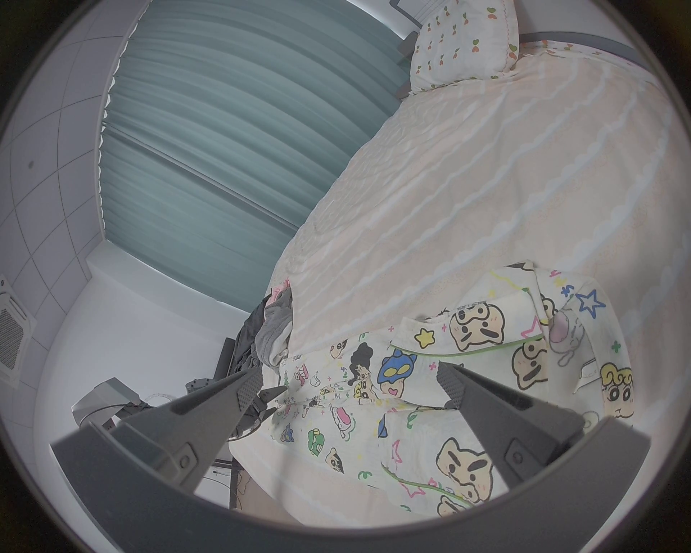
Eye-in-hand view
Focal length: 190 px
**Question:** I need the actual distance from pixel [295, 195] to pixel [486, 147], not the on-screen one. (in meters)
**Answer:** 1.46m.

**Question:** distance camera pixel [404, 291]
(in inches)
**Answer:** 10in.

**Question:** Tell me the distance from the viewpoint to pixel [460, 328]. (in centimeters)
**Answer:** 15cm.

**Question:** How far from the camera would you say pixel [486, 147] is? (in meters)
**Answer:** 0.22m.

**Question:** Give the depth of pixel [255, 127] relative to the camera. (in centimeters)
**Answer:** 105cm.

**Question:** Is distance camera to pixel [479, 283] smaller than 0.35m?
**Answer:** Yep.

